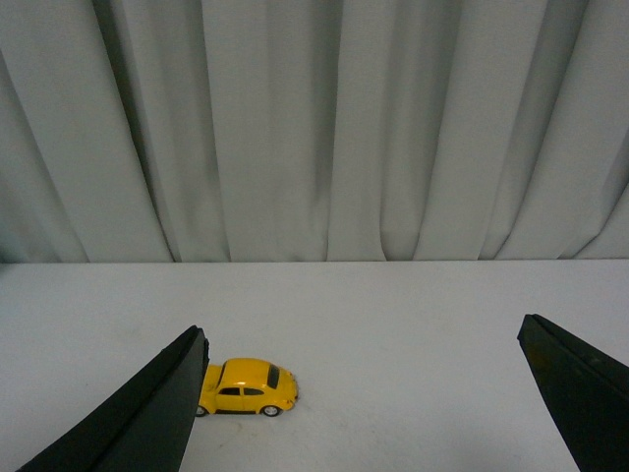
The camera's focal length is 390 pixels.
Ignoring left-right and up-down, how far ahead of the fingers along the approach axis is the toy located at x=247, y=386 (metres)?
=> About 0.167 m.
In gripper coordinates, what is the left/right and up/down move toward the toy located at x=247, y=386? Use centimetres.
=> You'd move 7.1 cm left and 22.5 cm down.
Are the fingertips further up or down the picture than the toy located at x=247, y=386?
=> The fingertips are further up in the picture.
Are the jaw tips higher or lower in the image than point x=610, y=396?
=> In the image, the jaw tips appear higher than point x=610, y=396.
